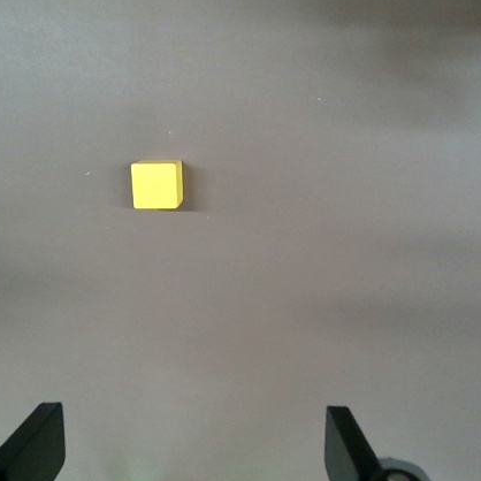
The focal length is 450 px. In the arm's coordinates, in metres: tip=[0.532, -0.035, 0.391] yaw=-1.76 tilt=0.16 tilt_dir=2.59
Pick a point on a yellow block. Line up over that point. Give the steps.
Yellow block: at (154, 178)
Where the gripper would land: (234, 218)
Offset right in the image ≈ -0.084 m
Offset up in the image ≈ 0.053 m
Image right, in the arm's axes = (cos(yaw), sin(yaw)) = (cos(-1.76), sin(-1.76)) = (-0.188, -0.982)
Image up, in the arm's axes = (-sin(yaw), cos(yaw)) = (0.982, -0.188)
Move = offset right * image right + offset up * image up = -0.084 * (-0.188, -0.982) + 0.053 * (0.982, -0.188) = (0.068, 0.073) m
Goal = tip + move = (0.532, -0.035) + (0.068, 0.073) = (0.600, 0.038) m
Length of the move = sqrt(0.068^2 + 0.073^2) = 0.100 m
Lined up already (within 0.02 m)? 0.100 >= 0.02, so no
